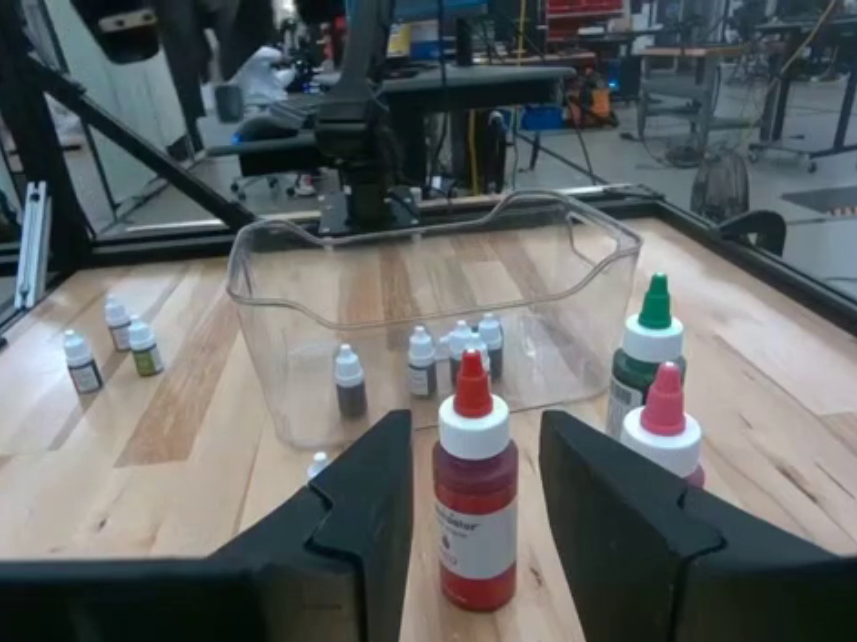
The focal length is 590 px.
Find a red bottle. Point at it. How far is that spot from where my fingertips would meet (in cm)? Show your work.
Where the fingertips would meet: at (477, 430), depth ≈ 10.9 cm
Red bottle: at (477, 455), depth ≈ 22.0 cm
Ahead = object depth - fingertip depth = 22.0 - 10.9 = 11.1 cm
Right of the fingertips ≈ 1.1 cm
Down from the fingertips ≈ 2.8 cm
Total distance = √(ahead² + right² + down²) = √(11.1² + 1.1² + 2.8²) = 11.5 cm
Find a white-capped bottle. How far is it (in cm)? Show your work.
Pixel: (77, 348)
Edge pixels: (67, 330), (91, 391)
Size in pixels = √((91 - 67)² + (391 - 330)²) = 66 px
Actual size ≈ 5.0 cm
Depth = focal length · actual size / size in pixels = 590 · 5.0 / 66 = 44.7 cm
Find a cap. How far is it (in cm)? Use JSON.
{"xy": [348, 364], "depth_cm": 31.9}
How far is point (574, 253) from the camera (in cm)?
41.7
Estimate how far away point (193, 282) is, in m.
0.642
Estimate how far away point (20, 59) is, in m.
0.595
